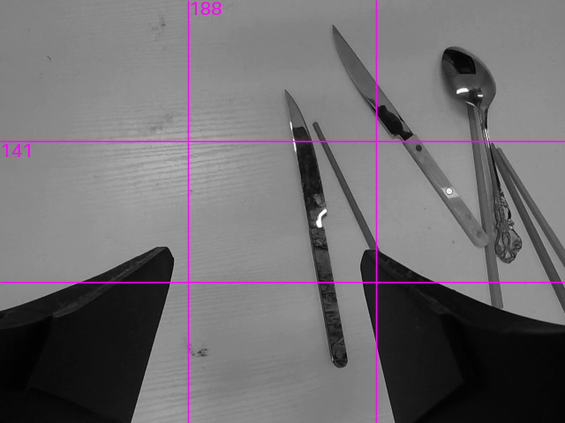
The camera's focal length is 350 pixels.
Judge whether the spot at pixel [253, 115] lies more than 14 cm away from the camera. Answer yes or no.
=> yes
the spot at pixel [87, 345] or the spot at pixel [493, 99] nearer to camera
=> spot at pixel [87, 345]
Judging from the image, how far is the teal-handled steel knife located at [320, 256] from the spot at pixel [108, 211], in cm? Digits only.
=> 17.4
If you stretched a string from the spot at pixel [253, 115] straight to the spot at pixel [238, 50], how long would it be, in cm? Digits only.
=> 5.8
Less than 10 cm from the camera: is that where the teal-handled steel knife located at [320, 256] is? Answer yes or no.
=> no
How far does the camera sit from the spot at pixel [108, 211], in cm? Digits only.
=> 27.5
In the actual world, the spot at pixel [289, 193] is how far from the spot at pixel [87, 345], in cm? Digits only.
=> 21.8
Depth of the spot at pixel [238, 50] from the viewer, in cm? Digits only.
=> 29.6
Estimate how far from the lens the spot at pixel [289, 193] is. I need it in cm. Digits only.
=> 29.0
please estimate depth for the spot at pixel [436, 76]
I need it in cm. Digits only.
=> 31.3
